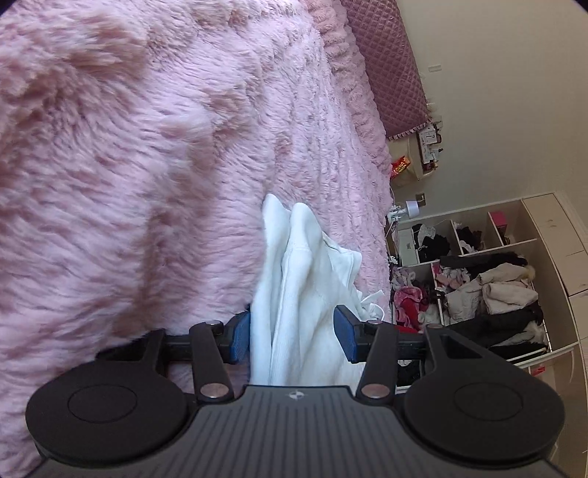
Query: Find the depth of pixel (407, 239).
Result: Around 8.7 ft.
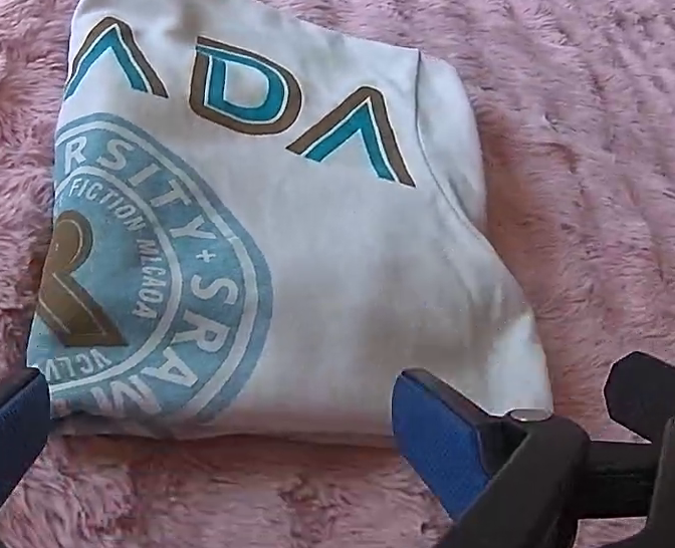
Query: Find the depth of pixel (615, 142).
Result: Around 1.9 ft.
